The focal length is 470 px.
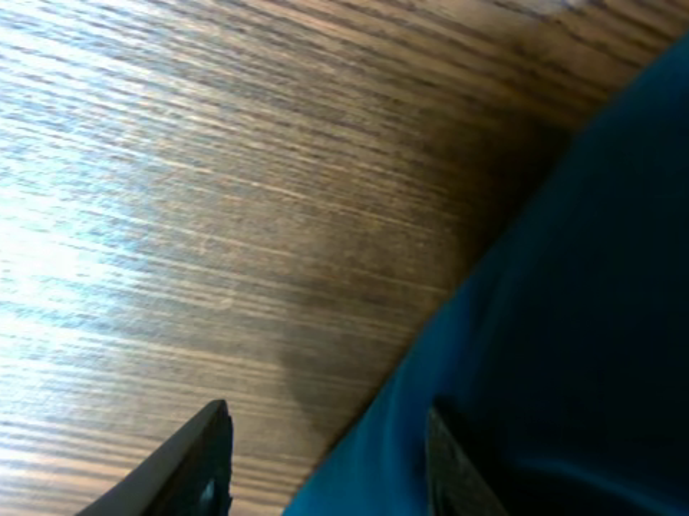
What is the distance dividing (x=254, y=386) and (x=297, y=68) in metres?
0.083

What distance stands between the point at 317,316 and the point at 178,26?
0.070m

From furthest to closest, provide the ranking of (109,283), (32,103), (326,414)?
1. (326,414)
2. (109,283)
3. (32,103)

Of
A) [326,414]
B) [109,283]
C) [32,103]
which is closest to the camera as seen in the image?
[32,103]

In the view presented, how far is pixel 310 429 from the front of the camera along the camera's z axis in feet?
0.455

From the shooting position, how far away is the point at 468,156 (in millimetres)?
101

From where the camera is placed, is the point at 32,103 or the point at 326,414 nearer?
the point at 32,103

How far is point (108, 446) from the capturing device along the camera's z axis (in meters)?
0.134

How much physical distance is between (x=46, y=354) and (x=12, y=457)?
0.044 metres

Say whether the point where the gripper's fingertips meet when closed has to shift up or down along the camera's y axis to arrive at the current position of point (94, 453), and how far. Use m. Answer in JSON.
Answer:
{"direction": "down", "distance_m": 0.024}

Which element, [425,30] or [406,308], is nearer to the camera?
[425,30]

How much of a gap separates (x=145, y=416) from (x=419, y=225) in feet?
0.304

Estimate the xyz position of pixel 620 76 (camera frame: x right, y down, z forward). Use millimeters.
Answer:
(56, -37, 95)

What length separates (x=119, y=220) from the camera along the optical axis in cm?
10.0

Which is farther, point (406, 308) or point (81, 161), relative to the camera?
point (406, 308)

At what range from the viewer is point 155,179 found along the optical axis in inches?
3.78

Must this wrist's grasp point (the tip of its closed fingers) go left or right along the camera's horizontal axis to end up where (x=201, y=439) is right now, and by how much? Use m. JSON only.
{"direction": "left", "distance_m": 0.020}

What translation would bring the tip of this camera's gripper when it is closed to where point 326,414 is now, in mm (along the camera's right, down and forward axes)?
(-2, 12, 41)

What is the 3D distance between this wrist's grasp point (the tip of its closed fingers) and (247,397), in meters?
0.042

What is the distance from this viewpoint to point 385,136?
3.81 inches

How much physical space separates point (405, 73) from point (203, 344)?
0.264ft

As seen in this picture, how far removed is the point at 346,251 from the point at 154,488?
64mm

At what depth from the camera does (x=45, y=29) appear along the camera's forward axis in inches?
3.16

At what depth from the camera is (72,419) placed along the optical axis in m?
0.127

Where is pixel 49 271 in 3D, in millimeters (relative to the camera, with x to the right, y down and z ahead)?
(-67, 3, 104)

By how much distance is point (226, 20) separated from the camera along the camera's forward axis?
8.3 cm

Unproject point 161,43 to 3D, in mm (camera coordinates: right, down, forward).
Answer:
(-33, -39, 84)
